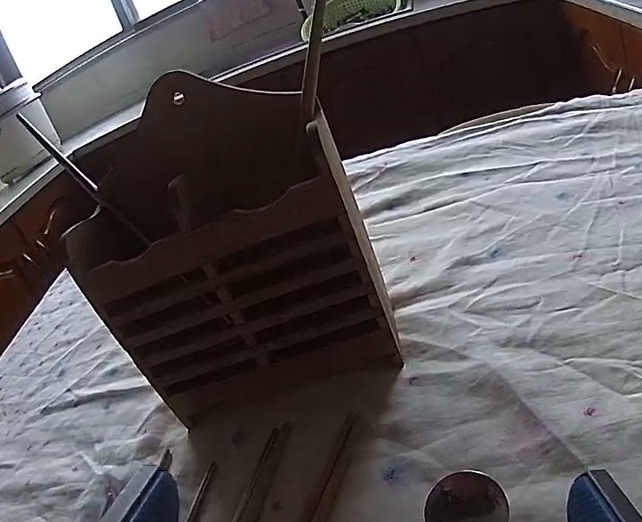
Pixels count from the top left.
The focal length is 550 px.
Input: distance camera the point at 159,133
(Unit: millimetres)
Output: 299 millimetres from the camera.
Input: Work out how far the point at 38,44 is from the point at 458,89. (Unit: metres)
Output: Roughly 1.935 metres in a straight line.
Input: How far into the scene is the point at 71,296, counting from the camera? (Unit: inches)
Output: 23.6 inches from the camera.
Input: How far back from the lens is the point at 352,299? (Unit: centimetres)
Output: Roughly 27.7 centimetres from the viewpoint.
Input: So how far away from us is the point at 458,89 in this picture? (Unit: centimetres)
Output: The point at 458,89 sits about 131.4 centimetres away.
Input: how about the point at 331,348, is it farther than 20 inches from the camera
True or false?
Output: false
